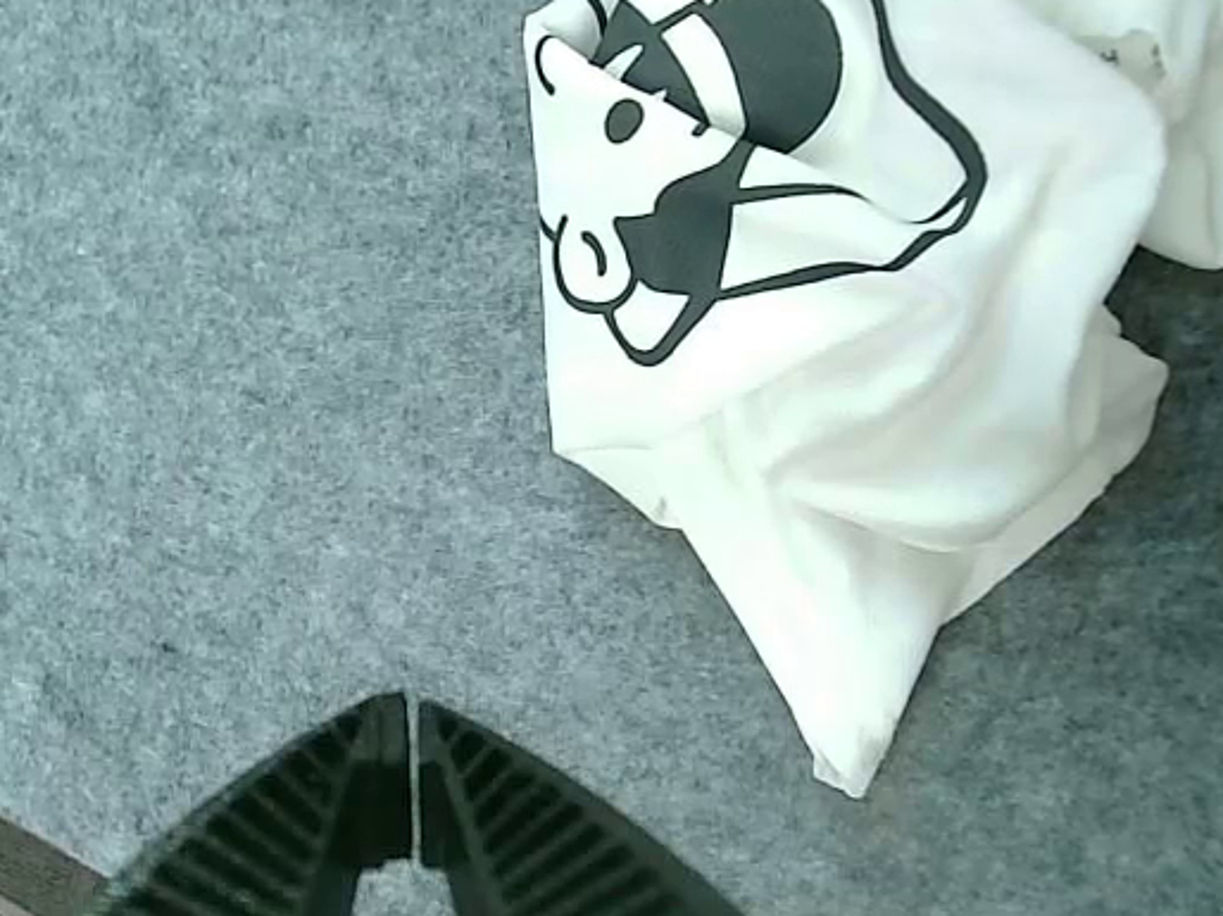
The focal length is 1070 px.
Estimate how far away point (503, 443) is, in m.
0.293
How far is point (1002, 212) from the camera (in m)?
0.211
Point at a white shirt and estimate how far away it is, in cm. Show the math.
Pixel: (831, 327)
Endpoints: (548, 383), (1164, 383)
Span in pixels = 1164 - 548 = 616 px
Actual span: about 13.3 cm
Depth = focal length * actual span / span in pixels = 1070 * 13.3 / 616 = 23.1 cm
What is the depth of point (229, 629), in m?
0.324
